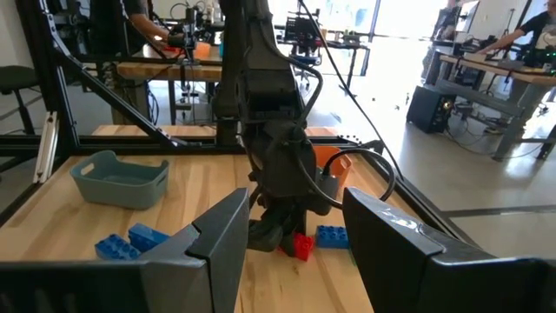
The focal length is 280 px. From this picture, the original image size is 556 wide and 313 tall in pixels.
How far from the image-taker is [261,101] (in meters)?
0.339

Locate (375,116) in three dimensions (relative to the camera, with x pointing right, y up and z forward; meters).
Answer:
(1.246, 0.473, 3.564)

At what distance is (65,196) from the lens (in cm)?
51.4

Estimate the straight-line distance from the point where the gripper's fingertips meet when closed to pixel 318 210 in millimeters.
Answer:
275

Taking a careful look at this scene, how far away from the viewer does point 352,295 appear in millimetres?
385

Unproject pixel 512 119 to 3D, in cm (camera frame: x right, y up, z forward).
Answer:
(226.7, 33.5, 269.0)

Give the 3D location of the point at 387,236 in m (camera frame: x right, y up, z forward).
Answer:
(0.029, -0.021, 0.074)

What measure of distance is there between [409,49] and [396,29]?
1.116 feet

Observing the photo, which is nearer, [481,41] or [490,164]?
[490,164]

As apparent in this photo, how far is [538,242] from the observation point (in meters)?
1.746

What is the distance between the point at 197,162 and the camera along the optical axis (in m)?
0.665

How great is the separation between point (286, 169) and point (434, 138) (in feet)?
10.829

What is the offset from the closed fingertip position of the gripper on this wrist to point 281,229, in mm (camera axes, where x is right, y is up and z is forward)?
(-4, -78, 255)

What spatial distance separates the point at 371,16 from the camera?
4.063 m

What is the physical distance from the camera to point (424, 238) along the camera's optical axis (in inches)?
2.64

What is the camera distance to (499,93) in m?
2.968

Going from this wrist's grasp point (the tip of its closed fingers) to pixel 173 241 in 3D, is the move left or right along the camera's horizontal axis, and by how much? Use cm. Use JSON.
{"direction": "left", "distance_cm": 3.5}

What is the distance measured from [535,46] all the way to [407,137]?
1340 mm

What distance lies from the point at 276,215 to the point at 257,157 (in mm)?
101

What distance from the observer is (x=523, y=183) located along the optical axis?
7.868ft

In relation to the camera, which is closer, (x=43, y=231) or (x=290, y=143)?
(x=290, y=143)

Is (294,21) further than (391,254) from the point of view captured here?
Yes

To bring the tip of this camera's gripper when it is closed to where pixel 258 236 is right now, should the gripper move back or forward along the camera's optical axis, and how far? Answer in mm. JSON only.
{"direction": "forward", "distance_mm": 238}

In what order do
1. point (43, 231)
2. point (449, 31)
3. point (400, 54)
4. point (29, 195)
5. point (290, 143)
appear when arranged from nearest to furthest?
point (290, 143)
point (43, 231)
point (29, 195)
point (449, 31)
point (400, 54)

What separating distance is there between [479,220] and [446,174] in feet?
2.007

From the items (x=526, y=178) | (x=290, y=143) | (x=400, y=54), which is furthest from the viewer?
(x=400, y=54)

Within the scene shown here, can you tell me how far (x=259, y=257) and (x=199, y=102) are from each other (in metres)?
2.899
